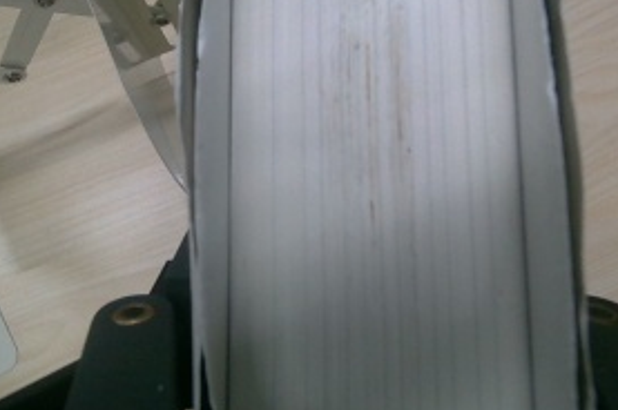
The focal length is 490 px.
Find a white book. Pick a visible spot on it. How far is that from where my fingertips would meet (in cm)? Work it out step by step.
Where the fingertips would meet: pixel (329, 232), depth ≈ 11.4 cm
White book: pixel (384, 272), depth ≈ 6.3 cm
Ahead = object depth − fingertip depth = 6.3 − 11.4 = -5.1 cm
Right of the fingertips ≈ 0.3 cm
Down from the fingertips ≈ 0.2 cm
Total distance = √(ahead² + right² + down²) = √((-5.1)² + 0.3² + 0.2²) = 5.1 cm
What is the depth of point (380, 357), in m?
0.062
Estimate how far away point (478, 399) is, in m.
0.061
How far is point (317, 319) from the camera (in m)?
0.064
